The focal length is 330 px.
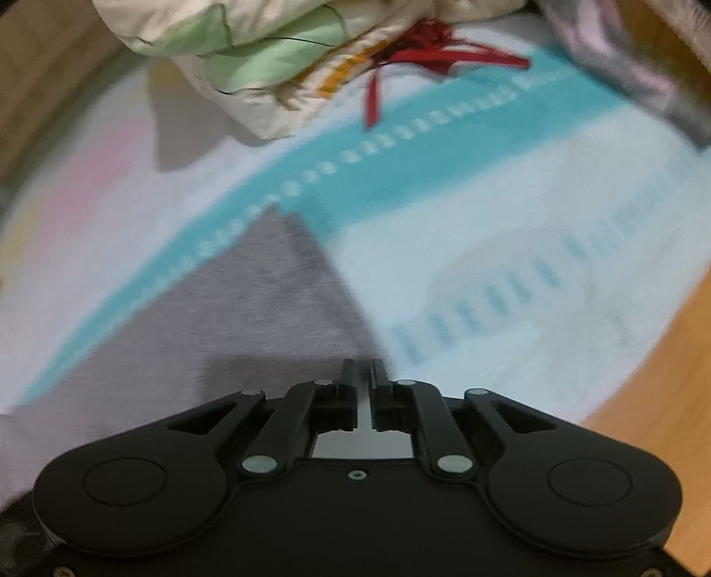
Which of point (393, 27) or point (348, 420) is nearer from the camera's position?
point (348, 420)

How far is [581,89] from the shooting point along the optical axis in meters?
0.217

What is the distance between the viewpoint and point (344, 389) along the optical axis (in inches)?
3.96

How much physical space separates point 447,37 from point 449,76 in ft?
0.189

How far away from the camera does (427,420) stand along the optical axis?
0.239 ft

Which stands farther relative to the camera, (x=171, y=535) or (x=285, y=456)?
(x=285, y=456)

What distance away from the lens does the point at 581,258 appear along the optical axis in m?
0.177

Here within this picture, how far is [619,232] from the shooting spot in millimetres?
174

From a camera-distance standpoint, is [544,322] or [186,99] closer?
[544,322]

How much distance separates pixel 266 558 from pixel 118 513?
28 mm

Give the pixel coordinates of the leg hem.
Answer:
(285,302)

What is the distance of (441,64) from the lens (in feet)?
0.826

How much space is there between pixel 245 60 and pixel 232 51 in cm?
1.5

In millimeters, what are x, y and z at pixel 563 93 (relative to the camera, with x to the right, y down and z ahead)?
(187, -183, 219)

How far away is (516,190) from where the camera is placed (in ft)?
0.661

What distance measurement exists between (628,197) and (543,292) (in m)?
0.115

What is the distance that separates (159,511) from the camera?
0.040 m

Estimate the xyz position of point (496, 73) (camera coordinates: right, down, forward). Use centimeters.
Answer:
(12.9, -20.5, 24.1)
